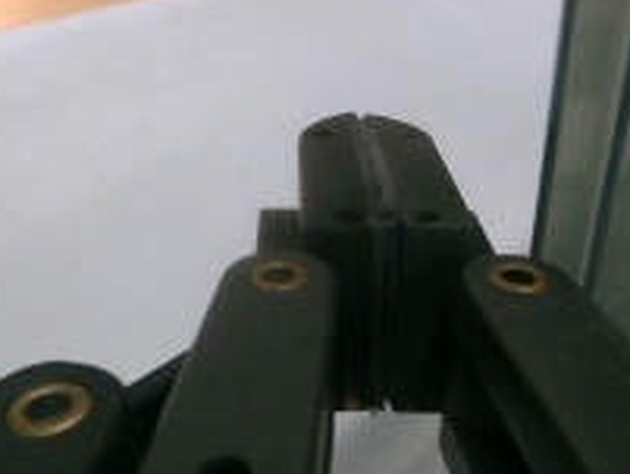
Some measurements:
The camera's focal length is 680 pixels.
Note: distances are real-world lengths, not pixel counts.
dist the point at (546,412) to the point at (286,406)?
~2.3 centimeters

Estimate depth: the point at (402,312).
~8.9 centimeters

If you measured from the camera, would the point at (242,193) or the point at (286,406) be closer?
The point at (286,406)

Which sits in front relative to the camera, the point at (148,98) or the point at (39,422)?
The point at (39,422)

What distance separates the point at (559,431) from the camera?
~5.9 centimeters

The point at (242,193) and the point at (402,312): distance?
~10.7 centimeters

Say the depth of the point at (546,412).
~6.1 centimeters

